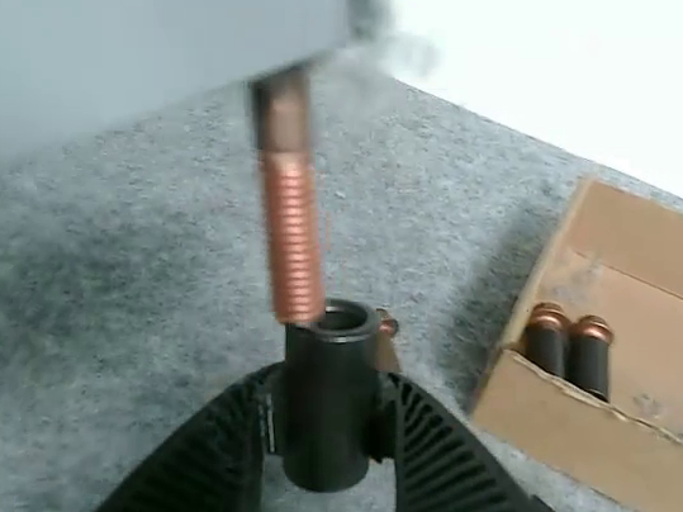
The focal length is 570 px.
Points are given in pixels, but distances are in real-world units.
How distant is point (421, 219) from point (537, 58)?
0.18m

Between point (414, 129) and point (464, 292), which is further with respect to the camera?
point (414, 129)

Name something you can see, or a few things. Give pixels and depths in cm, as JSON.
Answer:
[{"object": "black sleeve", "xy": [327, 393], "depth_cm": 10.5}]

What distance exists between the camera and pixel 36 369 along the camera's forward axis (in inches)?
8.66

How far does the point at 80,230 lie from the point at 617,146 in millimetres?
368

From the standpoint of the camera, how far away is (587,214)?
31.9cm

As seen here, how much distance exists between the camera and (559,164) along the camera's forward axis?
0.42 m

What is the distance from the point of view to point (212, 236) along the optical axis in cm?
29.8

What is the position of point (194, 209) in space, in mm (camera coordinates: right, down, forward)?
(-80, -25, 313)

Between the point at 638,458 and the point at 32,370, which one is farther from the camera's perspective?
the point at 32,370

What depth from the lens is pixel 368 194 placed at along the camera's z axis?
35.4cm

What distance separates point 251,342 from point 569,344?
0.470 feet

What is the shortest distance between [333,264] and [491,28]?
0.25 meters

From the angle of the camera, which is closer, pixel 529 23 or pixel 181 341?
pixel 181 341

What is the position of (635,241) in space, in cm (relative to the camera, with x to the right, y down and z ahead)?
(16.3, -0.8, 31.4)

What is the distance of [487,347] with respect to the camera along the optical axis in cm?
26.8

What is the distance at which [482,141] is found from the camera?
0.43m

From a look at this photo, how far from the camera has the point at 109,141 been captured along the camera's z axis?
35.0 cm
